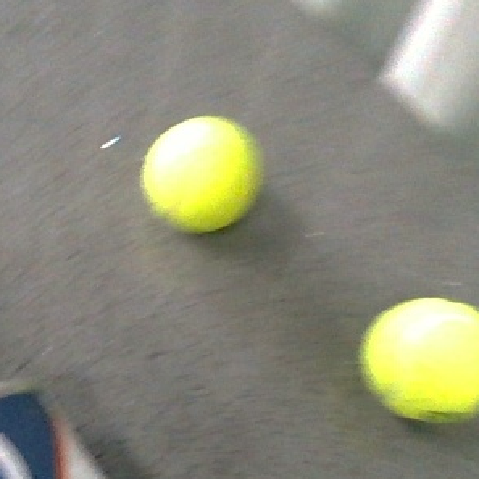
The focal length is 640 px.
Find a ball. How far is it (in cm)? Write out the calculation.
Position in the image: (204, 166)
Edge pixels: (176, 125), (230, 223)
Size in pixels = √((230 − 176)² + (223 − 125)²) = 112 px
Physical size ≈ 6.8 cm
Depth = focal length × physical size / size in pixels = 640 × 6.8 / 112 = 38.9 cm
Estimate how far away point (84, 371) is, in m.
0.365
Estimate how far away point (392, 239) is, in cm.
44.7
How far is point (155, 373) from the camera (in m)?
0.371
